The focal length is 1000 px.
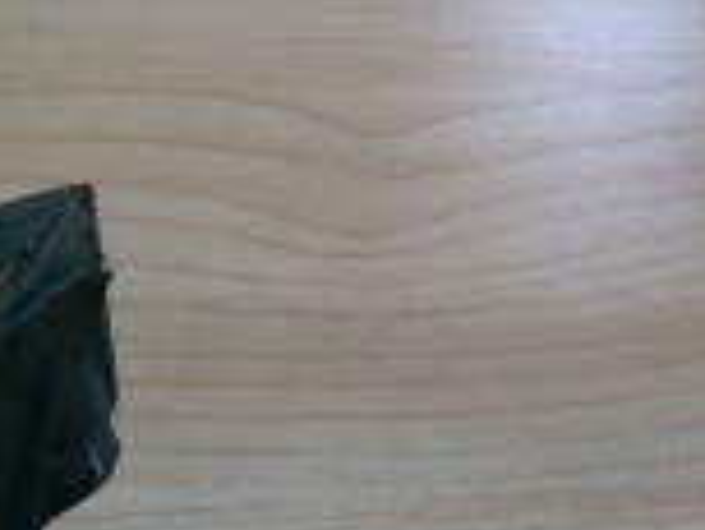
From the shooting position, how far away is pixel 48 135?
17.4cm

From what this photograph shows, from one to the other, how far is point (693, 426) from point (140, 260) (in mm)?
84

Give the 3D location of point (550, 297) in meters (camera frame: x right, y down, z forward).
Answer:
(0.030, 0.005, 0.151)

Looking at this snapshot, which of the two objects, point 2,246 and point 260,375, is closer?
point 2,246

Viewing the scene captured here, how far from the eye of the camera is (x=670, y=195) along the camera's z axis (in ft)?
0.548

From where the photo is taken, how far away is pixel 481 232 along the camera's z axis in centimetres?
16.0

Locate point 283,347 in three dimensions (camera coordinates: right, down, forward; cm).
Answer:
(-0.9, 1.2, 14.4)

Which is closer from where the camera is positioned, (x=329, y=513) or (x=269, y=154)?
(x=329, y=513)

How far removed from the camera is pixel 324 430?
0.135 m

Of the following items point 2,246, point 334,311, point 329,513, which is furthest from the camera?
point 334,311

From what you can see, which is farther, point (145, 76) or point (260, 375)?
point (145, 76)

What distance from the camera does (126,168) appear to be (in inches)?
6.65

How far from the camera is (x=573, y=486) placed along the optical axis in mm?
130

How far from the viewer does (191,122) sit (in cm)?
17.7

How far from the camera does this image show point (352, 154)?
17.2 cm

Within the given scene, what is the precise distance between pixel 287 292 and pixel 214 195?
2.4 centimetres

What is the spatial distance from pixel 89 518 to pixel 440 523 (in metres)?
0.043

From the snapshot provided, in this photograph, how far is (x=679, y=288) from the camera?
153mm

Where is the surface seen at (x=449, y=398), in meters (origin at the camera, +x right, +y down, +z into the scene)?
(0.014, 0.018, 0.139)

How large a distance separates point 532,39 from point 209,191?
74 millimetres

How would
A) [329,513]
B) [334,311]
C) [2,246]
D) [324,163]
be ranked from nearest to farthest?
1. [2,246]
2. [329,513]
3. [334,311]
4. [324,163]

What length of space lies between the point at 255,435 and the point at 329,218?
4.1 centimetres

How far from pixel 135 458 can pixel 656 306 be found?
0.078 metres
